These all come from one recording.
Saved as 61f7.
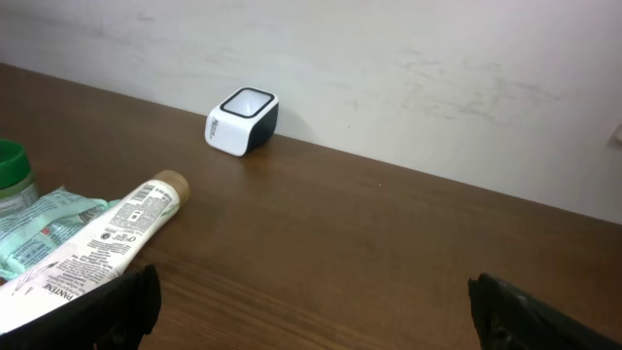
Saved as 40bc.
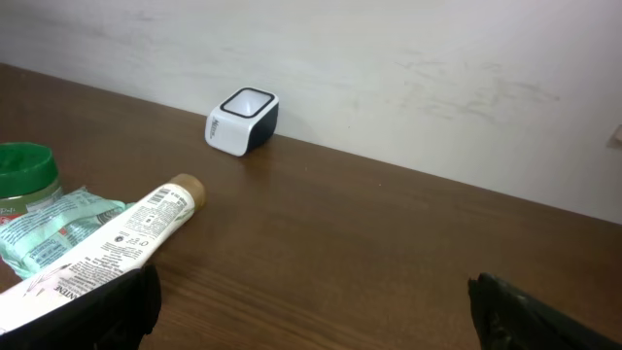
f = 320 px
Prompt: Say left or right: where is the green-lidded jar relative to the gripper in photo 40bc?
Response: left

